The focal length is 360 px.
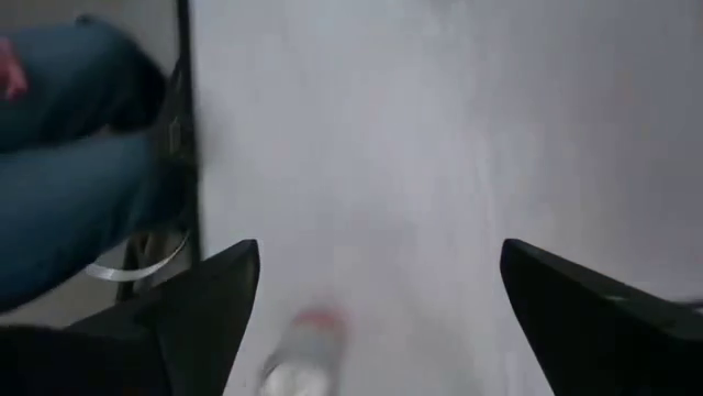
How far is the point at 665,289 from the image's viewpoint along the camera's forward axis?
390mm

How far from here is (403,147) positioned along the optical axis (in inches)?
16.51

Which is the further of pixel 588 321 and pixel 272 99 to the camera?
pixel 272 99

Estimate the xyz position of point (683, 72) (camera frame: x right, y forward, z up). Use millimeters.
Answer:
(380, 403, 144)

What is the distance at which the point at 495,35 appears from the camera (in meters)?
0.420

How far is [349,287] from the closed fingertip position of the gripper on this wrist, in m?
0.316

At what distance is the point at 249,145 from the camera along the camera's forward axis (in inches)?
16.99

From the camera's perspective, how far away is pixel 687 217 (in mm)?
393

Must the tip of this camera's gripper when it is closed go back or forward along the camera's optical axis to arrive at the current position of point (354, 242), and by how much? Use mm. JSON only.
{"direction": "forward", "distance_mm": 307}

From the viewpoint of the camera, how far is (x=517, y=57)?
0.417 m

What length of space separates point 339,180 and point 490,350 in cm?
25.7

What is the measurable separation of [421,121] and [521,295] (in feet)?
1.130

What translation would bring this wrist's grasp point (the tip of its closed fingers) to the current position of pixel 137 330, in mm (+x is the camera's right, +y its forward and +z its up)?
(-45, -51, -3)

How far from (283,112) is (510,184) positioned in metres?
0.280

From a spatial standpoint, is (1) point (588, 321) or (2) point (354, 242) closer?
(1) point (588, 321)

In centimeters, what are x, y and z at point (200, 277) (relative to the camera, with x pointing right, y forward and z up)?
(-3.3, 7.8, -1.7)

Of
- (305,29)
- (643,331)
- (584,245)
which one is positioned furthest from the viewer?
(305,29)

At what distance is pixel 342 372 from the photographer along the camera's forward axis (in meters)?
0.407

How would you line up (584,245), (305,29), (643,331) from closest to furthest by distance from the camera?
(643,331), (584,245), (305,29)

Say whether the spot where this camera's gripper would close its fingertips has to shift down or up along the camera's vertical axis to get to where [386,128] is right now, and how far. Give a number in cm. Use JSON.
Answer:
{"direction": "up", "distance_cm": 10.2}

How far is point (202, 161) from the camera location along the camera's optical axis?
434 millimetres

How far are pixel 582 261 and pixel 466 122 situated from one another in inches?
8.04

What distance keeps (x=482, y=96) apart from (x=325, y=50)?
196 millimetres

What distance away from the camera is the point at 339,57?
43.1cm

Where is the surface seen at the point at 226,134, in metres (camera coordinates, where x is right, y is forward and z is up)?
(-0.152, 0.434, 0.078)

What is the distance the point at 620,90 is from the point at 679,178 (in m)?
0.118
